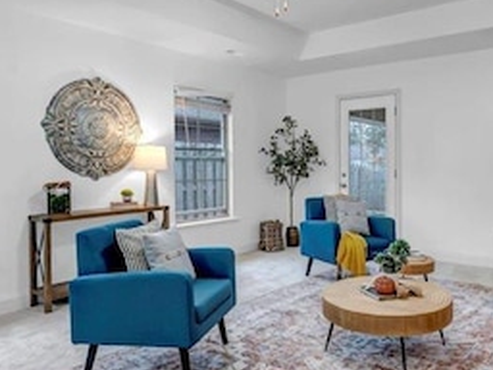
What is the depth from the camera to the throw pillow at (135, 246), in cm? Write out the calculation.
Opposite edges: (141, 224), (141, 271)
Physical size parallel to the image plane ≈ 27.8 cm
Size in pixels = 271 − 224 = 47 px
Focal length ≈ 470 px
Depth = focal length × physical size / size in pixels = 470 × 27.8 / 47 = 278.0 cm
